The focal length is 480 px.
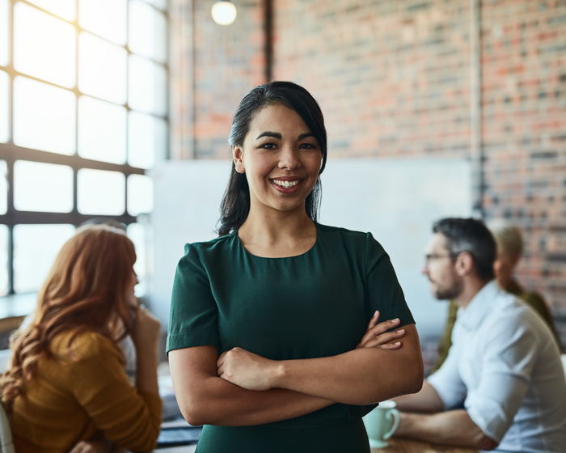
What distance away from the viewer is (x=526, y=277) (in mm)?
3703

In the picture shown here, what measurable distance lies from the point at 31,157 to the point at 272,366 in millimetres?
2950

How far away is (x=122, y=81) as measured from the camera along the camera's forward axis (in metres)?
4.20

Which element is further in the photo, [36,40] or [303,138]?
[36,40]

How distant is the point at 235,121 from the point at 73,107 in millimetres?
3003

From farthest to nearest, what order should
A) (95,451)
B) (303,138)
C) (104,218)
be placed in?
(104,218) → (95,451) → (303,138)

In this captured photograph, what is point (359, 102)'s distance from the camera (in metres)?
4.21

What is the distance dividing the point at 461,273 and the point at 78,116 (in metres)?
3.09

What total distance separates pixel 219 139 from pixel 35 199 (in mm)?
1661

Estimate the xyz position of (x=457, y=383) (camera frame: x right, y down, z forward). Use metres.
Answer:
(0.69, 0.62, 1.90)

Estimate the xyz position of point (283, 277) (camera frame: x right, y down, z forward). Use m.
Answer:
(0.00, 0.11, 1.06)

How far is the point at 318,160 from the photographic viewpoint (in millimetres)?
1107

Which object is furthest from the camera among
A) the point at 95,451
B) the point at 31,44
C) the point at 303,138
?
the point at 31,44

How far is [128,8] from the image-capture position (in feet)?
13.9

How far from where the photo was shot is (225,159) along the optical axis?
440 centimetres

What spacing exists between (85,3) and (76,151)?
1.18m

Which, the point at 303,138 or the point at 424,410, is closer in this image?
the point at 303,138

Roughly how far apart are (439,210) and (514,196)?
0.68 metres

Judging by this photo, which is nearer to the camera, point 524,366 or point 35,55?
point 524,366

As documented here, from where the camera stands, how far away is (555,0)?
11.6ft

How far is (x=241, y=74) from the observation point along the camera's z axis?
4.41 m

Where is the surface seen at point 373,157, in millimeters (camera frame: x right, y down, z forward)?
(787, -598, 4176)

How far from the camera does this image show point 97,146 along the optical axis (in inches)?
154
